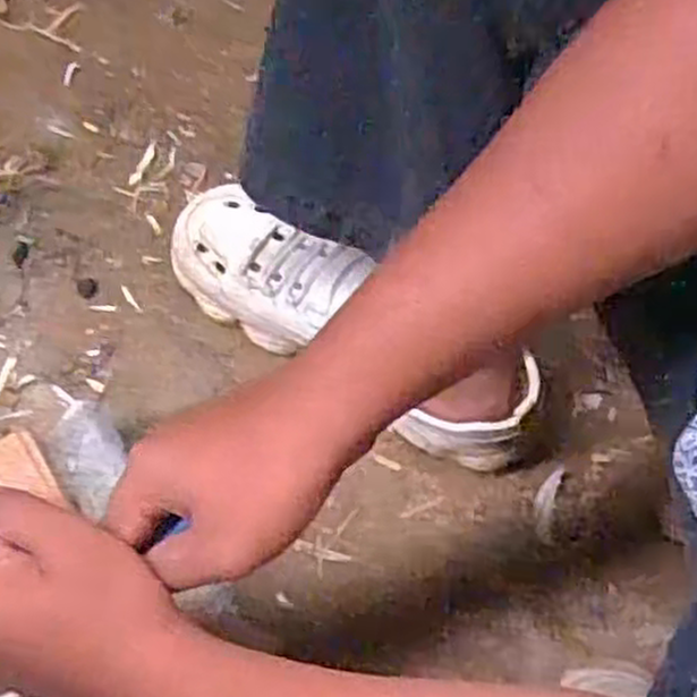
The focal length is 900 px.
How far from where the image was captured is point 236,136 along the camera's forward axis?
713 millimetres

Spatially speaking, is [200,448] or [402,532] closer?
[200,448]

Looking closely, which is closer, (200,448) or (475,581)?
(200,448)

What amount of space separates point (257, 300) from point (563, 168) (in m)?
0.337

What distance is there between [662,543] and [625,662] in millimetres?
84

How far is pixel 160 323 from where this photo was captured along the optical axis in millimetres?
661

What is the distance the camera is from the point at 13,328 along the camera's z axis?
2.132 ft

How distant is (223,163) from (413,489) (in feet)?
0.949

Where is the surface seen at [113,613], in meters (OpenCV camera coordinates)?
(-0.096, 0.108, 0.364)

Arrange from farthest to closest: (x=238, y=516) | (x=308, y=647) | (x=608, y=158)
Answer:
(x=308, y=647) → (x=238, y=516) → (x=608, y=158)

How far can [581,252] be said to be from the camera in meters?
0.311

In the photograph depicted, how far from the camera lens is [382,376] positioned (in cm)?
33.2

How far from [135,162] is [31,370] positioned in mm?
180

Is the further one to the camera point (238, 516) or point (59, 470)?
point (59, 470)

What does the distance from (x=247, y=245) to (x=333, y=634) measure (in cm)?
27.0

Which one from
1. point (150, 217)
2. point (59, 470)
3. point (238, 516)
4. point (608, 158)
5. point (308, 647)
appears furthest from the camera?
point (150, 217)

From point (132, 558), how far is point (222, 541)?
4.9 cm

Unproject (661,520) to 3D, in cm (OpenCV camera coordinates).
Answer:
(21.3, 11.8, 65.4)

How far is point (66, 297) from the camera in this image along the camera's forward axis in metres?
0.660

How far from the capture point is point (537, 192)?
303 millimetres

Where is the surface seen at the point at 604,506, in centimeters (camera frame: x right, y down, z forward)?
(17.7, 11.0, 65.9)

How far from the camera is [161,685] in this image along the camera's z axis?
34.5 centimetres

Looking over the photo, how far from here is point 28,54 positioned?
70.5cm
